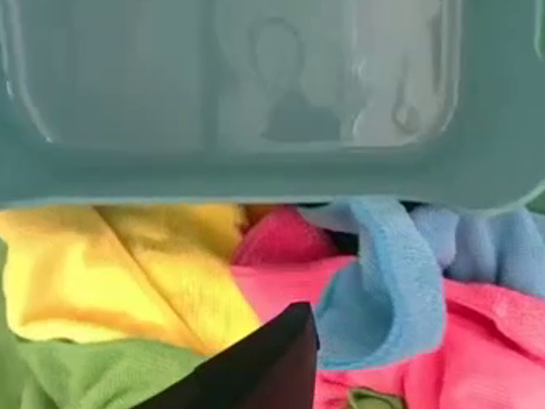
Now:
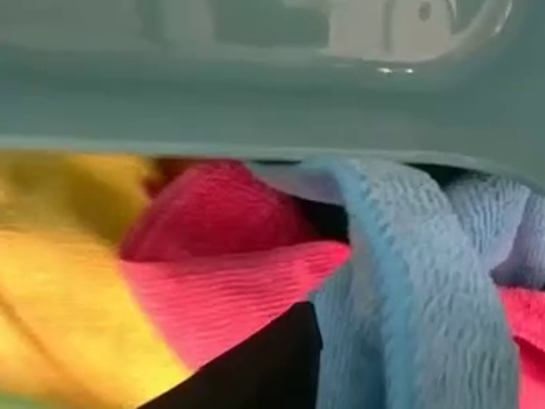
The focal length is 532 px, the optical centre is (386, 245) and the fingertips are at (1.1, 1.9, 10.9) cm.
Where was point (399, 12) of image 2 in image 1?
[386, 120]
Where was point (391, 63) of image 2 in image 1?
[381, 147]
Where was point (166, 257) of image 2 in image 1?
[254, 267]
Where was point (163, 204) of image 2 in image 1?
[251, 238]
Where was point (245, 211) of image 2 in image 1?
[298, 240]
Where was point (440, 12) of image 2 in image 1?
[410, 118]
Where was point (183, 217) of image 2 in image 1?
[262, 245]
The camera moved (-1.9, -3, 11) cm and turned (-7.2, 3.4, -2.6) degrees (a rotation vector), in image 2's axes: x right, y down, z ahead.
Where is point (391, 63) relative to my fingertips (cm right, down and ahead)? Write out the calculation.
In image 1: (381, 147)
Lens distortion: small
Corrected for the turn = (381, 147) rotated by (7.2, -3.4, 2.6) degrees = (355, 75)
Disparity in x = 355 - 391 = -36 px
Pixels from centre = 355 - 386 = -31 px
Depth = (focal length · move right - pixels from centre · move ahead) / disparity = (532 · (-1.9) - (-31) · 11) / (-36) = (-1010.8 - (-341)) / (-36) = -669.8 / (-36) = 18.6 cm
Right of the camera = (x - centre x) · depth / focal length = (391 - 386) · 18.6 / 532 = 0.2 cm
Down from the camera = (y - centre y) · depth / focal length = (63 - 245) · 18.6 / 532 = -6.4 cm
From the fingertips = (right, down, depth) - fingertips = (0.2, -6.4, 18.6) - (1.1, 1.9, 10.9) = (-0.9, -8.3, 7.7) cm
Would closing now pinch that exact spot? no
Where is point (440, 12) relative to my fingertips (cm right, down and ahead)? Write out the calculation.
In image 1: (410, 118)
Lens distortion: small
Corrected for the turn = (410, 118) rotated by (7.2, -3.4, 2.6) degrees = (386, 46)
Disparity in x = 386 - 440 = -54 px
Pixels from centre = 386 - 386 = 0 px
Depth = (focal length · move right - pixels from centre · move ahead) / disparity = (532 · (-1.9) - 0 · 11) / (-54) = (-1010.8 - 0) / (-54) = -1010.8 / (-54) = 18.7 cm
Right of the camera = (x - centre x) · depth / focal length = (440 - 386) · 18.7 / 532 = 1.9 cm
Down from the camera = (y - centre y) · depth / focal length = (12 - 245) · 18.7 / 532 = -8.2 cm
From the fingertips = (right, down, depth) - fingertips = (1.9, -8.2, 18.7) - (1.1, 1.9, 10.9) = (0.8, -10.1, 7.8) cm
Would closing now pinch that exact spot? no
